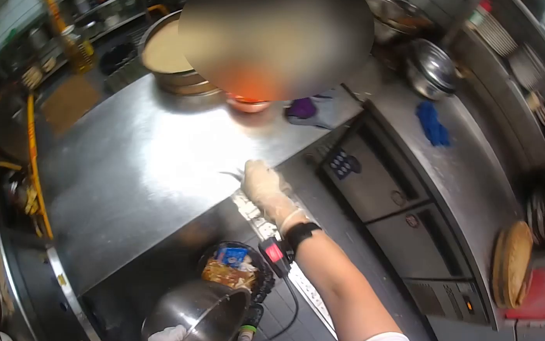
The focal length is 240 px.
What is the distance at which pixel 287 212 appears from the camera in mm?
409

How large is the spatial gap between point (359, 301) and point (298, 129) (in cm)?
46.7

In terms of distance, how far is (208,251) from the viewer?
3.260ft

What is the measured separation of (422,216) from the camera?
0.776 meters

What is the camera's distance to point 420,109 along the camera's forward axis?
748mm

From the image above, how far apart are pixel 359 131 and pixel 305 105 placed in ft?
1.234

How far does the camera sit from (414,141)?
0.710 m

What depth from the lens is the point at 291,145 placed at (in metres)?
0.625

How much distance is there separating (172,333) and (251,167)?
37.2cm

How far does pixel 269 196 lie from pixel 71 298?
3.642 feet

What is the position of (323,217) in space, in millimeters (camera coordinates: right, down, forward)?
(295, 267, 1337)

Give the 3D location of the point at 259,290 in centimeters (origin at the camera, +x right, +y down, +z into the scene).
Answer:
(-4.9, 50.8, 92.4)

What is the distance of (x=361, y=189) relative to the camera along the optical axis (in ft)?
3.703

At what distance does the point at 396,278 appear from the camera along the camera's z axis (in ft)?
3.807

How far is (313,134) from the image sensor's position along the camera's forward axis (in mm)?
640

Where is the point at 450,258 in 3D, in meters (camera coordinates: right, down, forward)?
(0.714, 0.325, 0.706)

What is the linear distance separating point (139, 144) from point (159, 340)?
19.21 inches

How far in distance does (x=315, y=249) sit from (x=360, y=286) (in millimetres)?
89
